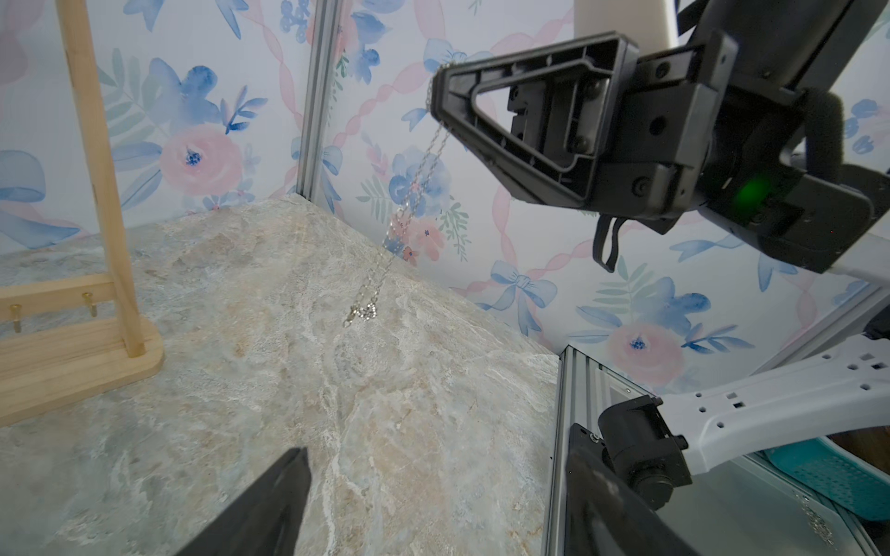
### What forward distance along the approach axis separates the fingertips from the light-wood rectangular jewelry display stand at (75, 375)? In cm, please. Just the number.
16.4

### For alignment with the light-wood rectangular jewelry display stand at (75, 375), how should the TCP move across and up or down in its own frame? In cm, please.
left by 34.5 / down by 11.8

